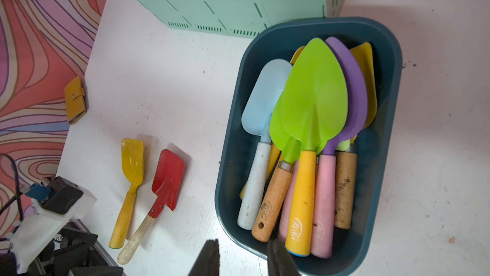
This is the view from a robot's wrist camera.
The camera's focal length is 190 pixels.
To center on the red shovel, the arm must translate left.
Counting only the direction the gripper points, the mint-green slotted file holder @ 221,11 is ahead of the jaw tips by 25.4 cm.
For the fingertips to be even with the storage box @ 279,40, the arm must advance 20.0 cm.
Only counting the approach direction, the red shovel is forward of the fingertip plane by 22.2 cm.
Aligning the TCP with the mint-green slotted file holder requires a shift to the left.
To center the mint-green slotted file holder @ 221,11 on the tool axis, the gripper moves 3.9 cm to the left and 12.7 cm up.
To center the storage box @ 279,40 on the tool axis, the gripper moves 3.8 cm to the right and 9.1 cm up.
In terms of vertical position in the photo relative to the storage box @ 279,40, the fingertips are further down.
